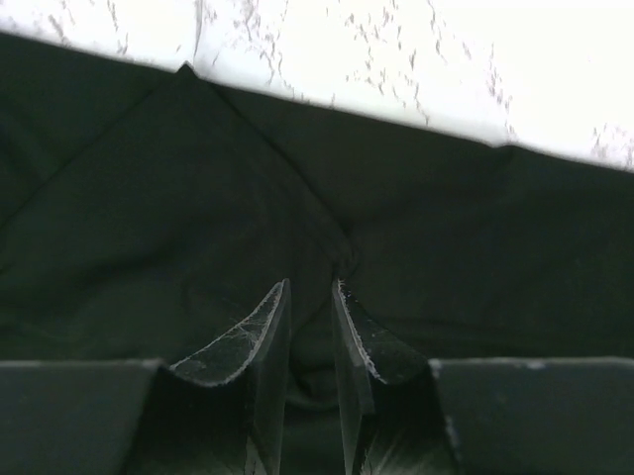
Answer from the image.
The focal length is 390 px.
Input: Seen from the camera, which is farther off, the point at (259, 452) or the point at (376, 67)? Answer in a sentence.
Output: The point at (376, 67) sits farther back.
Input: From the camera, how far is the point at (342, 15)? A rough figure will do. Answer in a sentence.
Output: It's about 21 centimeters away.
Input: If I'm looking through this camera, how far away is the point at (373, 63)? A rough figure will do. Answer in a sentence.
Output: I'd estimate 21 centimeters.
Input: What is the distance between the camera and the point at (120, 80)? A rough figure will do. Tell me briefly.
Output: Around 19 centimeters.
Input: If you measured straight from the point at (376, 67) to the point at (225, 68) with a ruler, what would you get? A rough figure will do. Tell me briefly.
Output: ~8 centimeters
